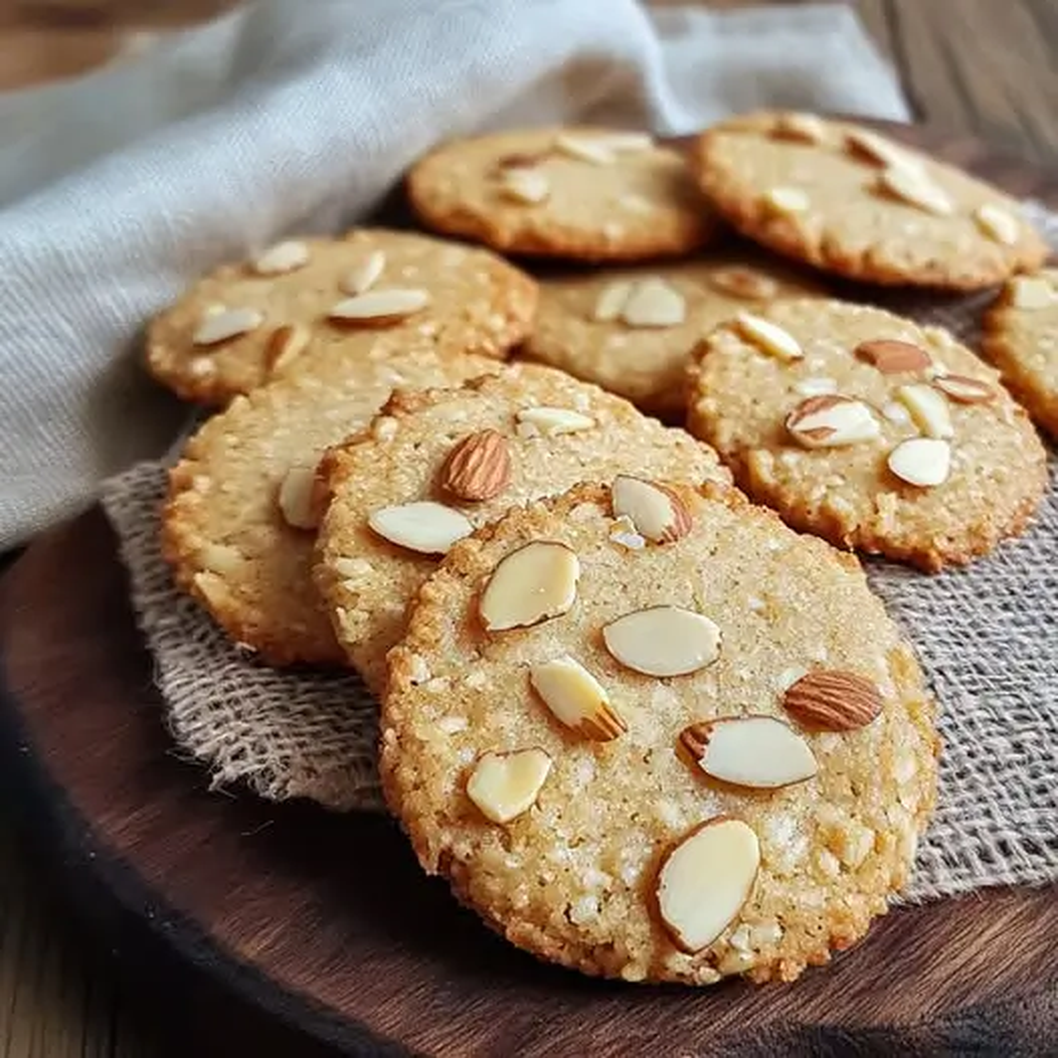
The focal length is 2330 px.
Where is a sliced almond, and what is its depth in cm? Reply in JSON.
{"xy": [707, 882], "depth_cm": 30.6}
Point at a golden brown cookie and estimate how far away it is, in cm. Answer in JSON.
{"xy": [660, 741], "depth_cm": 31.9}
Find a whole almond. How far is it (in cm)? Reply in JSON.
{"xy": [833, 700], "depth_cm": 32.1}
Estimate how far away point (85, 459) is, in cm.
42.5
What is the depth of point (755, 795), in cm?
31.4
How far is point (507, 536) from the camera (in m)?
0.338
